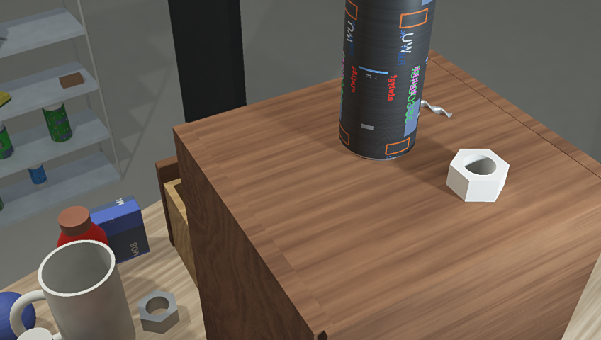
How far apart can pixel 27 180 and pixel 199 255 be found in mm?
1971

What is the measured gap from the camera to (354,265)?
1.137 feet

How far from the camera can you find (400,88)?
14.89 inches

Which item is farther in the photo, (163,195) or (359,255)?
(163,195)

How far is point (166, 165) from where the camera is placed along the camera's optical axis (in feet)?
2.137

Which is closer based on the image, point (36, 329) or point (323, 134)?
point (323, 134)

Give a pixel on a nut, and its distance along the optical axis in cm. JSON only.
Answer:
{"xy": [474, 183], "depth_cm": 37.7}

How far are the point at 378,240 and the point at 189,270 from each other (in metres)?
0.373

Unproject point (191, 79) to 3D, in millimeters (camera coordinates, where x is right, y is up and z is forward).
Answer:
(-382, 315, 2168)

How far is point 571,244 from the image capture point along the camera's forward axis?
1.305 feet

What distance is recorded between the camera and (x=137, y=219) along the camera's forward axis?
698 mm

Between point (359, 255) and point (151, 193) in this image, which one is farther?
point (151, 193)

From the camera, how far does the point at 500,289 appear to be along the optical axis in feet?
1.256

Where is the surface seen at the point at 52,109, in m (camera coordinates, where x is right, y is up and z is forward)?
(-0.806, 0.197, 2.021)

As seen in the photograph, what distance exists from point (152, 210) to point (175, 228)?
0.121 meters

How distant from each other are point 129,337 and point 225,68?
143.8 cm

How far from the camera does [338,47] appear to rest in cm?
305.6

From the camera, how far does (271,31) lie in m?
3.182
